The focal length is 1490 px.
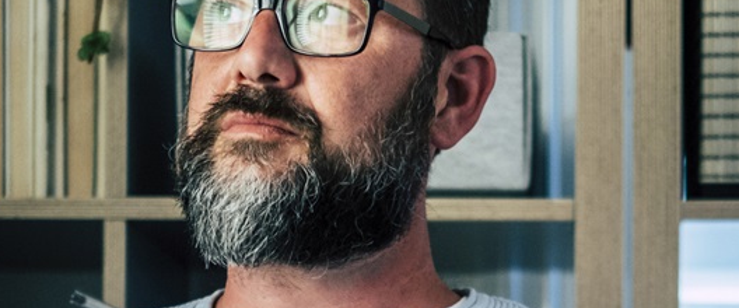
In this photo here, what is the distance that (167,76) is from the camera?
5.92ft

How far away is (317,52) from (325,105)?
0.17 ft

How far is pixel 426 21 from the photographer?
1.43 m

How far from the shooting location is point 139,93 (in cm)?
169

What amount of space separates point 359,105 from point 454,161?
29 centimetres

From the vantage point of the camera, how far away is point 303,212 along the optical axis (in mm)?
1369

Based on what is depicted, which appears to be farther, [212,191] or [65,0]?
[65,0]

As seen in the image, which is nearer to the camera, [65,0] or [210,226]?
[210,226]

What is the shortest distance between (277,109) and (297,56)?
5 centimetres

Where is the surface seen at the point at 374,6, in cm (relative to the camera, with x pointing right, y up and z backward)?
(0, 14, -137)

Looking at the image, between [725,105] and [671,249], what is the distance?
0.17m

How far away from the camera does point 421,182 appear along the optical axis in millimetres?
1444

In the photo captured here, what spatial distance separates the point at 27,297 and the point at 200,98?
71cm

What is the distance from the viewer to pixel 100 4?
1.60 m

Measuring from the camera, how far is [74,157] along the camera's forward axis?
63.6 inches

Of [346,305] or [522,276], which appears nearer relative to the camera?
[346,305]

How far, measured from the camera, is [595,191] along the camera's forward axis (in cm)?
155

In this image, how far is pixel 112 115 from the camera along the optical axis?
1603 mm

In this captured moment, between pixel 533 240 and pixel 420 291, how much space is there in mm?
289

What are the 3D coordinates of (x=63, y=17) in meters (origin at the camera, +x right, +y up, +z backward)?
(-0.33, 0.15, -1.63)

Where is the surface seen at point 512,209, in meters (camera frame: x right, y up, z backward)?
(0.15, -0.06, -1.56)
